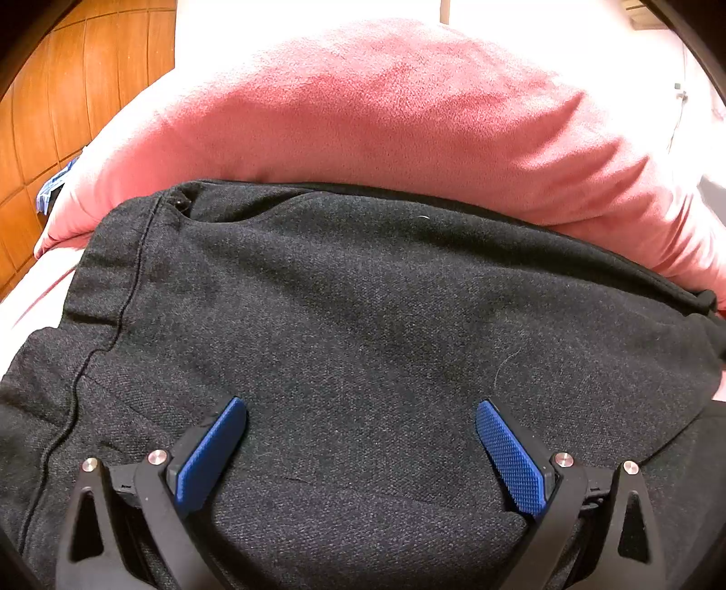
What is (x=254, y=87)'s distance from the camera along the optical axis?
15.1 cm

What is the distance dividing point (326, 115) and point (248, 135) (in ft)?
0.218

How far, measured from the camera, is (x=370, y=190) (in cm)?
21.3

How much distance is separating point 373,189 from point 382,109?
6.9 centimetres

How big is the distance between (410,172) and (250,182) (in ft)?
0.459

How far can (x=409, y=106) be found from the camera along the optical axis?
16.0 cm

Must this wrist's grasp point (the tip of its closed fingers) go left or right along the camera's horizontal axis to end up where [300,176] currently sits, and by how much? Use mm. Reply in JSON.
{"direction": "left", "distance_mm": 50}

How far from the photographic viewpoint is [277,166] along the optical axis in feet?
0.673

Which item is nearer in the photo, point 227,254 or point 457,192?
point 227,254

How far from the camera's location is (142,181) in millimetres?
207

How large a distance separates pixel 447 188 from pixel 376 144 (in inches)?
2.68

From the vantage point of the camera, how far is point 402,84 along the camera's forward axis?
15.1cm

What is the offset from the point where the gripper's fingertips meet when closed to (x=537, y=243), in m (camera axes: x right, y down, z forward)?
(0.124, -0.085, 0.032)

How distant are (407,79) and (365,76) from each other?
0.031 meters

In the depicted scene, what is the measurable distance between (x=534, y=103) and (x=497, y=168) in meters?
0.073

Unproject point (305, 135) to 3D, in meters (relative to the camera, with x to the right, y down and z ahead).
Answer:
(-0.043, -0.139, 0.182)

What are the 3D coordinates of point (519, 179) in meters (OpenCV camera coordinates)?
(0.133, -0.113, 0.187)

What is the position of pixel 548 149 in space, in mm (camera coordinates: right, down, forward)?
(157, -137, 163)

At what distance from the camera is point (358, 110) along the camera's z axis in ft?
0.543

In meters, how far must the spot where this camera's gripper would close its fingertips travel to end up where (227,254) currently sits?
0.116

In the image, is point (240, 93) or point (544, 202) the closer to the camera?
point (240, 93)

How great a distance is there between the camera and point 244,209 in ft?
0.596

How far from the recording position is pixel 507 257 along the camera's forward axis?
164 mm

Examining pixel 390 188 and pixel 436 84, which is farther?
pixel 390 188
